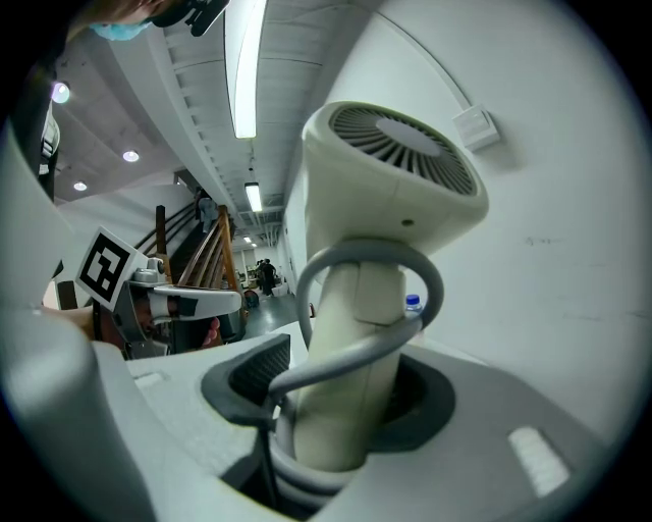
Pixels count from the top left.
The scene depth at pixel column 274, row 206 is 3.5 metres.
The distance from the camera to pixel column 193, row 225 comes out to 2.4 metres.
The depth of pixel column 280, row 178 is 2.7 metres.
Pixel column 237, row 351 and pixel column 247, row 133 sit about 1.7 metres from each other.
Depth-wise, of pixel column 247, row 133 and pixel column 206, row 303, the nearer is pixel column 206, row 303.
Pixel column 254, row 262 lies at roughly 3.8 metres from the camera.
A string stretched from pixel column 206, row 303 to pixel column 193, row 225 would measure 3.4 metres.
